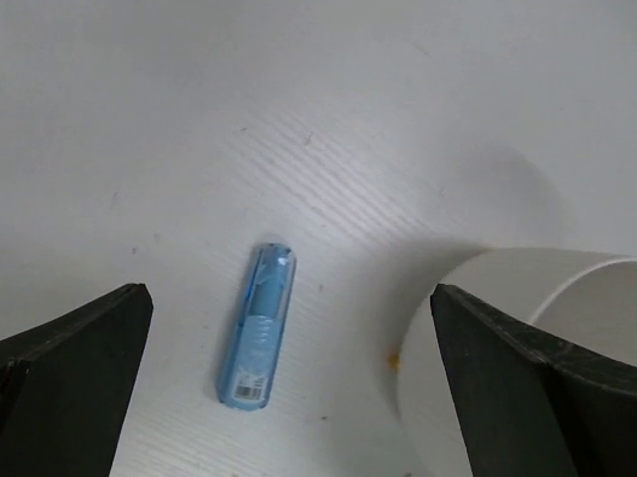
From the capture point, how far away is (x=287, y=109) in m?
0.24

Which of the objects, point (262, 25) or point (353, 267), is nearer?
point (262, 25)

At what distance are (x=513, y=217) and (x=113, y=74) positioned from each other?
0.24 meters

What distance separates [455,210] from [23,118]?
0.748ft

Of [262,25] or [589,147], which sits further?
[589,147]

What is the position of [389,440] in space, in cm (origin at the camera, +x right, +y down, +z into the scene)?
(4.2, 11.9, 27.7)

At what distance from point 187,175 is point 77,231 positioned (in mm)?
56

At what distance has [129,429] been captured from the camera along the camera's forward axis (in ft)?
0.74

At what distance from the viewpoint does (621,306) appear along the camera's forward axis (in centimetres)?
22.4

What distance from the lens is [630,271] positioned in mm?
222

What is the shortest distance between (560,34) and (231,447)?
0.32m

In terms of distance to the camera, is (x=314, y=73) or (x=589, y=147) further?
(x=589, y=147)

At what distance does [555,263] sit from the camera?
20.8cm

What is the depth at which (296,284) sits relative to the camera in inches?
9.87

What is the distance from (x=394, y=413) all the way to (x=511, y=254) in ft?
0.37

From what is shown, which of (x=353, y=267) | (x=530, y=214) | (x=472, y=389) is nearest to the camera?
(x=472, y=389)

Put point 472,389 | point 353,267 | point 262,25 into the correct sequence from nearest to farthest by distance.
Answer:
point 472,389, point 262,25, point 353,267

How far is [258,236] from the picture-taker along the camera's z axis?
24.1cm

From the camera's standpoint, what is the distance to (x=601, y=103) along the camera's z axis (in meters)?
0.32

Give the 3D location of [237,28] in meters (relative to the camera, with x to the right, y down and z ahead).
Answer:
(-0.040, -0.104, 0.232)

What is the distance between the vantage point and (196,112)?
0.23m

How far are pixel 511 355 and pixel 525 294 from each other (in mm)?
114

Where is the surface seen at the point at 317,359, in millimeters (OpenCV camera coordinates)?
(-1, 66, 257)
